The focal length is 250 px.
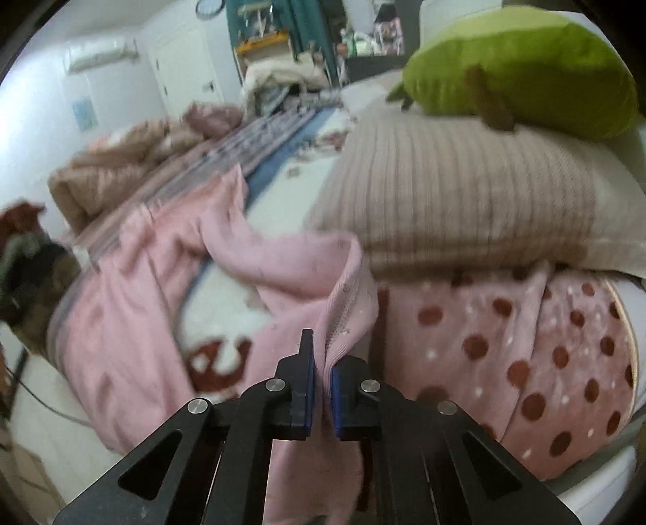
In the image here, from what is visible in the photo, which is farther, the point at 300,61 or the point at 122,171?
the point at 300,61

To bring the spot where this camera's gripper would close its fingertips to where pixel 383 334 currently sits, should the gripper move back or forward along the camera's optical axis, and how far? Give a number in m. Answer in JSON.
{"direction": "forward", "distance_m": 0.041}

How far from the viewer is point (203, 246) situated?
0.289 metres

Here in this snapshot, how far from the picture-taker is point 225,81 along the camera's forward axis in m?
2.298

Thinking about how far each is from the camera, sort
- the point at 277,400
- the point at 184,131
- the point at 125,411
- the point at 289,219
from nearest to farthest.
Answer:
the point at 277,400 → the point at 125,411 → the point at 289,219 → the point at 184,131

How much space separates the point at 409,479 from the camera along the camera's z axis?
0.040 metres

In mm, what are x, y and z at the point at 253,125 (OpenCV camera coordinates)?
(-312, -732, 1034)

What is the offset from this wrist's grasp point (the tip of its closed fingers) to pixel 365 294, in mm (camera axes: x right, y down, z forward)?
(24, -26, -2)

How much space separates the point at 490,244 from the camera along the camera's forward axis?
15.2 cm

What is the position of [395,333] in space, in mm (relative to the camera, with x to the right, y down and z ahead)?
(55, 42, 168)

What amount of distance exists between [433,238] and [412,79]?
0.264m

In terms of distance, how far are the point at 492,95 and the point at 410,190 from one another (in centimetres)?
14.5

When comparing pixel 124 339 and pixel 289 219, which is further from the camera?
pixel 289 219

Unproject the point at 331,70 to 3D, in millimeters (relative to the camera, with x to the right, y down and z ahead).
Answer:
(152, -2232, 2039)

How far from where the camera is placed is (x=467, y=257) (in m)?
0.164

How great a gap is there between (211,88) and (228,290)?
137.38 inches

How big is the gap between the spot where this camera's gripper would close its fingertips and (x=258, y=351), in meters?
0.064

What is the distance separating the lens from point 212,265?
0.936 feet

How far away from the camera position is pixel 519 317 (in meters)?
0.135

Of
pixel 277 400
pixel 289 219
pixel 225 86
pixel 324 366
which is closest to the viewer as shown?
pixel 277 400

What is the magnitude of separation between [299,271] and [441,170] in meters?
0.138

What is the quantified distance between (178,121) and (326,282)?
1.430 meters

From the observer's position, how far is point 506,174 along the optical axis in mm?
134

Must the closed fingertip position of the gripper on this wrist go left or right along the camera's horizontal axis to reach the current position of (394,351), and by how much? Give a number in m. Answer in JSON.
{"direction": "right", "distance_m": 0.051}

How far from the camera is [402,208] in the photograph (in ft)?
0.560

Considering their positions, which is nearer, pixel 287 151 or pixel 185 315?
pixel 185 315
